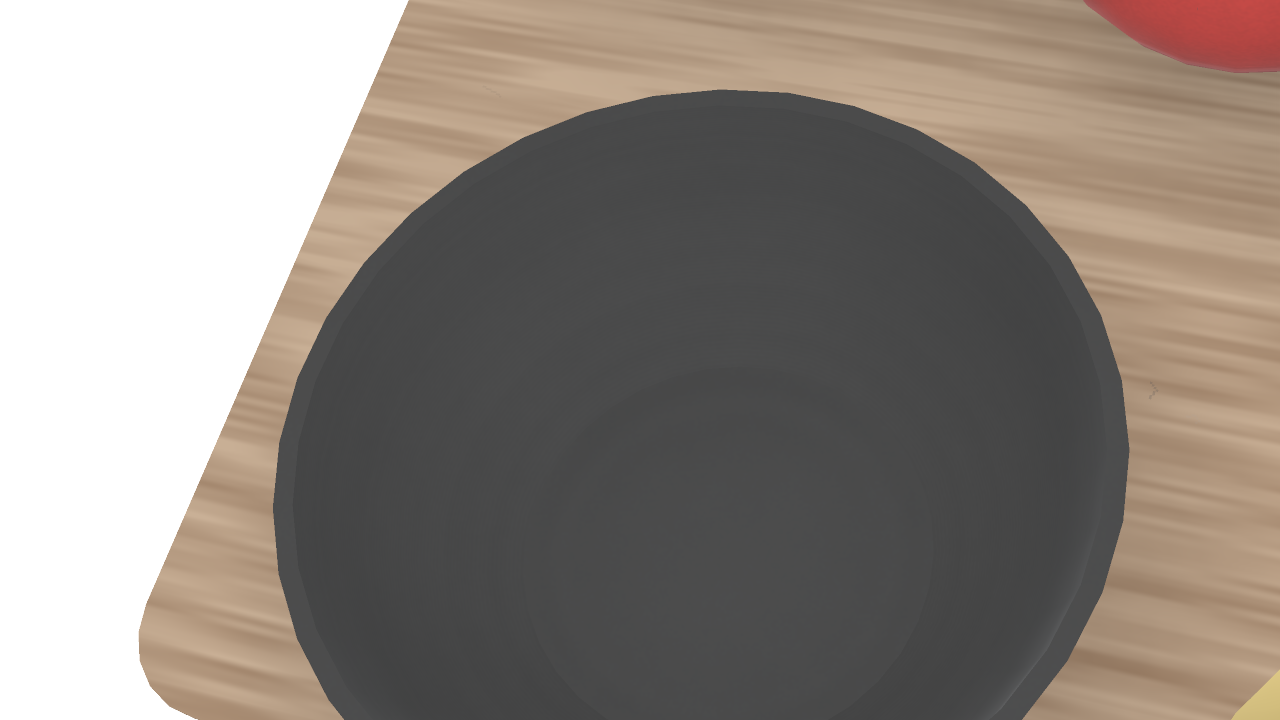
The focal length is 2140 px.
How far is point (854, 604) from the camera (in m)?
0.33
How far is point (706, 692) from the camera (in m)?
0.33
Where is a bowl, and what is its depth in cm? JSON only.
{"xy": [704, 433], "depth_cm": 34.8}
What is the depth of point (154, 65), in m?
1.41
